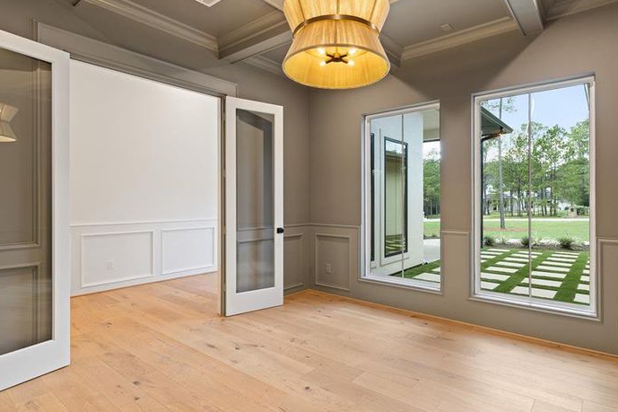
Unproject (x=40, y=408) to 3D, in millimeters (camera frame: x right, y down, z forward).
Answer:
(-1601, 1213, 2359)

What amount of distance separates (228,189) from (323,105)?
1.84 meters

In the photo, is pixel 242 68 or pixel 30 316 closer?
pixel 30 316

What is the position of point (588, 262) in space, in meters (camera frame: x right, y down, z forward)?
(2.51, 0.50, 3.08)

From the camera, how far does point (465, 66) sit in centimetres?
358

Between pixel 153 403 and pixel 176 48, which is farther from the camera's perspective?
pixel 176 48

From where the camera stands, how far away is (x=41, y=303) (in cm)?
282

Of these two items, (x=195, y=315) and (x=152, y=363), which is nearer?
(x=152, y=363)

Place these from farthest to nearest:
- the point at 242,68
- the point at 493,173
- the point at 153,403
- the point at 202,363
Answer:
1. the point at 242,68
2. the point at 493,173
3. the point at 202,363
4. the point at 153,403

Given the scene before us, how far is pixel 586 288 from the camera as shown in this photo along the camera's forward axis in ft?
10.2

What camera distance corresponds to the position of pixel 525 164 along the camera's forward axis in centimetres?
339

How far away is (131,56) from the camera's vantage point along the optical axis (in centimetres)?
330

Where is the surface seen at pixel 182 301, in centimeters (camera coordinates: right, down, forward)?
(-156, 117, 470)

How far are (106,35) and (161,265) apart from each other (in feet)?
12.0

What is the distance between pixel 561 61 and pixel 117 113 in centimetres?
564

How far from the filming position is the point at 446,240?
12.3 ft

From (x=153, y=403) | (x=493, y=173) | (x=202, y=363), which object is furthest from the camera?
(x=493, y=173)

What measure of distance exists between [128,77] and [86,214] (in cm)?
204

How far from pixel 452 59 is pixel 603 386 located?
310 centimetres

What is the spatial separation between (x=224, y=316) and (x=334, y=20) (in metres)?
3.27

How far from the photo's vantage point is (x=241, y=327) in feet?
12.1

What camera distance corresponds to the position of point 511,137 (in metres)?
3.48

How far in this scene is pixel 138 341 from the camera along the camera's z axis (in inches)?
133
